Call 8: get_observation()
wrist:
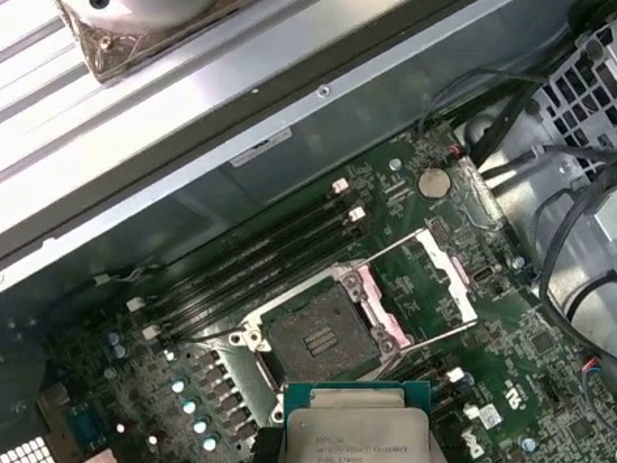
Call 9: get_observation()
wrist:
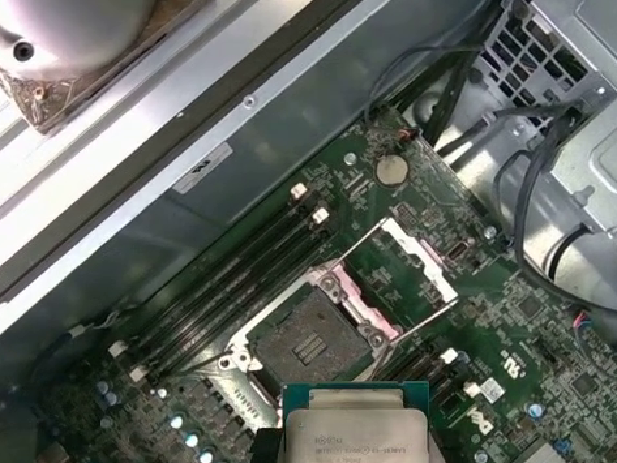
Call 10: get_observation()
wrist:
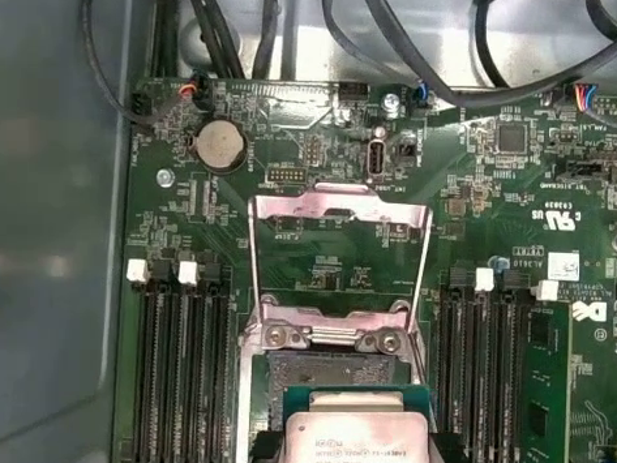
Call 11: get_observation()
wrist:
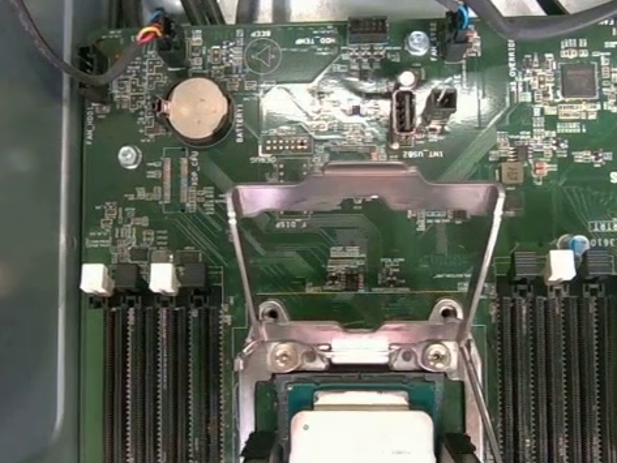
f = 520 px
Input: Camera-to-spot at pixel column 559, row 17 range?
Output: around 159 millimeters
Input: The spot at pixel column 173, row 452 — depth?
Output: around 161 millimeters
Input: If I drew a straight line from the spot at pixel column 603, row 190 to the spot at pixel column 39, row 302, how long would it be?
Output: around 175 millimeters
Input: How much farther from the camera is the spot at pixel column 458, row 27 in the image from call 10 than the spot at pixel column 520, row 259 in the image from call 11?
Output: 89 millimeters
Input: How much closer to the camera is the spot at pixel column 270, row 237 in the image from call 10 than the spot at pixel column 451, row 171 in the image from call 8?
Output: 117 millimeters
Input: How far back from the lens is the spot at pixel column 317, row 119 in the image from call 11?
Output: around 169 millimeters
